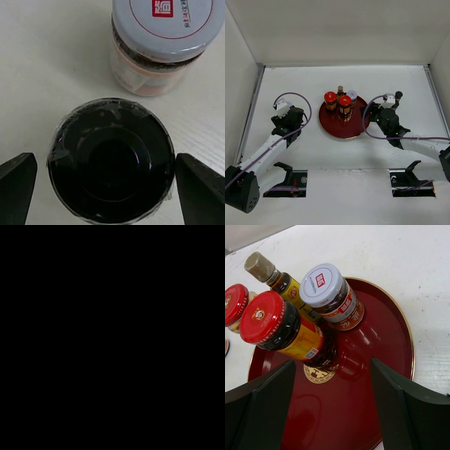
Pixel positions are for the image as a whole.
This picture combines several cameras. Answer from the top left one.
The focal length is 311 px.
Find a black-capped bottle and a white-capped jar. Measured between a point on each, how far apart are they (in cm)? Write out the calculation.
Black-capped bottle: at (111, 161), depth: about 13.0 cm
White-capped jar: at (167, 6), depth: about 16.1 cm
Offset across the image: about 8.2 cm
Depth offset = 16.1 - 13.0 = 3.1 cm
Distance = sqrt(offset across the image^2 + depth offset^2) = sqrt(8.2^2 + 3.1^2) = 8.8 cm
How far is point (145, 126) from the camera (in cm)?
13.4
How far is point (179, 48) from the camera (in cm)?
15.9
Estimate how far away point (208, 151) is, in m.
0.25
